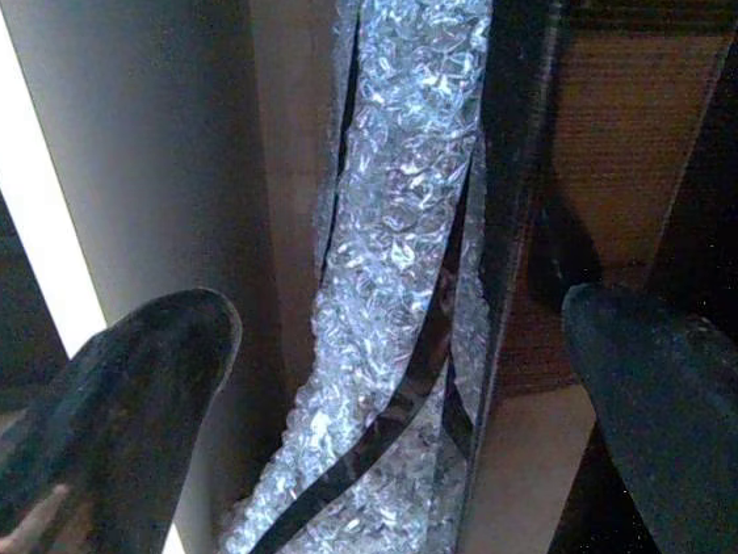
Input: distance from camera to pixel [648, 523]?
Output: 7.7 centimeters
Input: I need to know which of pixel [524, 436] and pixel [325, 397] is farther from the camera.
Output: Pixel [325, 397]
Input: What's the z-distance of pixel [26, 180] from the camera?
Output: 15.6 centimeters
Input: Camera-to-pixel [373, 374] range?
Output: 13.8 centimeters
Input: What's the distance from my viewpoint to pixel [4, 12]?
Output: 13.2 centimeters
Input: I'd like the distance from the camera to pixel [420, 227].
Output: 12.0 centimeters
Input: Judging from the image, how far is pixel [524, 436] from pixel [26, 180]?
Output: 15.6 centimeters
